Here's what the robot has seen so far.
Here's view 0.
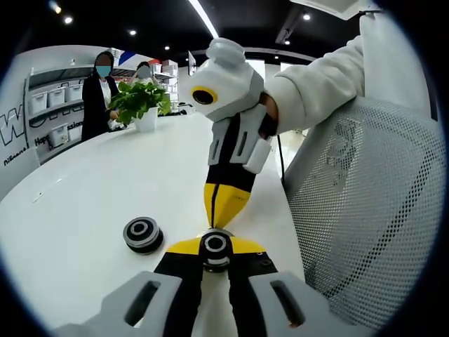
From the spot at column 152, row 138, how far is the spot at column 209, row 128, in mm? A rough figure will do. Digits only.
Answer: 277
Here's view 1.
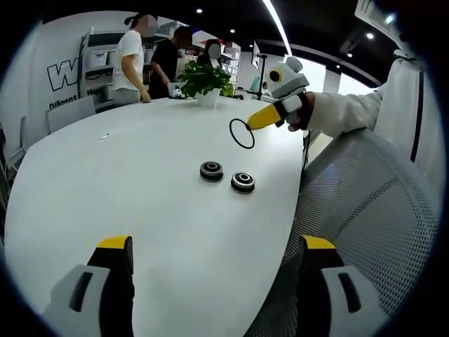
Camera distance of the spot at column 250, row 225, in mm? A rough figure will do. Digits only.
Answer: 195
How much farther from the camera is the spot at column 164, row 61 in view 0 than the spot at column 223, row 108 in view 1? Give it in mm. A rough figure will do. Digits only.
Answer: 2538
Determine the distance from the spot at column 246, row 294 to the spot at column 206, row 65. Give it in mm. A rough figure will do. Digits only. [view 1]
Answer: 996
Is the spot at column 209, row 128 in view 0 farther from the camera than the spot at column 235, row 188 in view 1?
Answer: yes
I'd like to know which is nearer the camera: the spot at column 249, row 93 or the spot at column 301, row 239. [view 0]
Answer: spot at column 249, row 93
